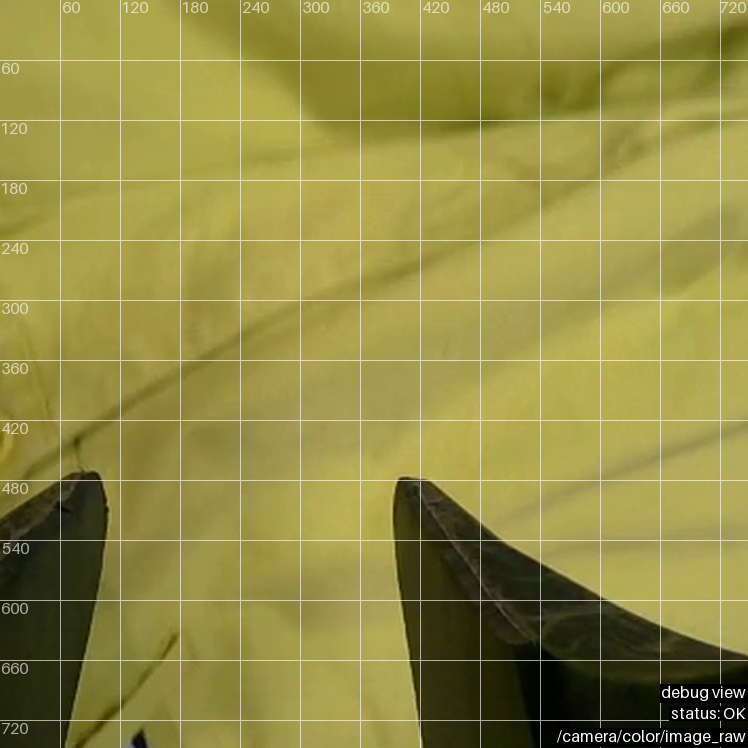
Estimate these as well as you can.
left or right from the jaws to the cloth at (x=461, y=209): right
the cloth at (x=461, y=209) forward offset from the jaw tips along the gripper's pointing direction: 0.11 m
